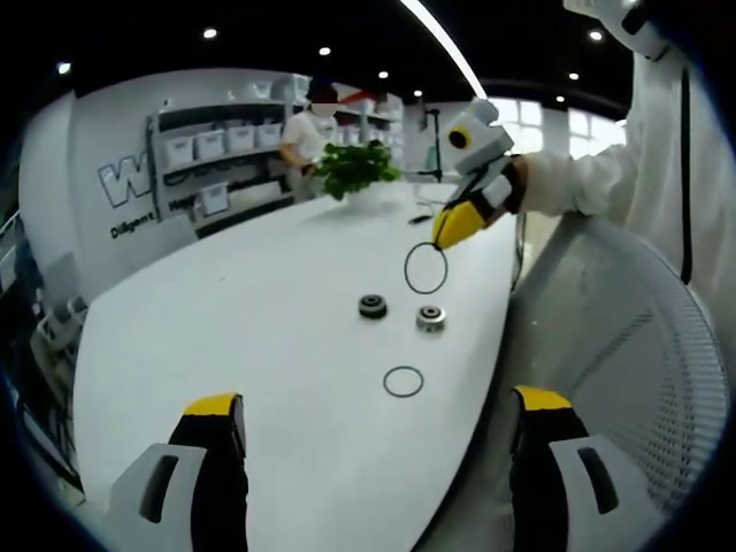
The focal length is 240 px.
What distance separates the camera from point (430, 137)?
454.5cm

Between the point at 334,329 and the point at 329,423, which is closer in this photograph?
the point at 329,423

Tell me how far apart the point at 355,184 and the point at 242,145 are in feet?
5.736

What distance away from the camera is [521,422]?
0.069 meters

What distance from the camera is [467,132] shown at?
0.217 meters

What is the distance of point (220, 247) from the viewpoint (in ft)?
2.489

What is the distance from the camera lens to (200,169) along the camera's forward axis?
1.936 m

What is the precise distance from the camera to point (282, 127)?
7.039ft

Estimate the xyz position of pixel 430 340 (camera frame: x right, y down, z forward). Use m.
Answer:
(0.074, 0.076, 0.310)

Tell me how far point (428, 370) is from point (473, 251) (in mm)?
395

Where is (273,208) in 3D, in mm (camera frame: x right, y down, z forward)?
(-1228, -901, 2708)

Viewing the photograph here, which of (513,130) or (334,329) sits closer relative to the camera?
(334,329)

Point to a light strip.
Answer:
(450, 44)

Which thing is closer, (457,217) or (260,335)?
(457,217)

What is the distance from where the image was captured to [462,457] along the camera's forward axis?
167 mm

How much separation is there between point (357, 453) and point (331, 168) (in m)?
0.922

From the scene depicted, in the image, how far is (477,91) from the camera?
3.464 meters

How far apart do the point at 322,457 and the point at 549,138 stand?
5.979 metres
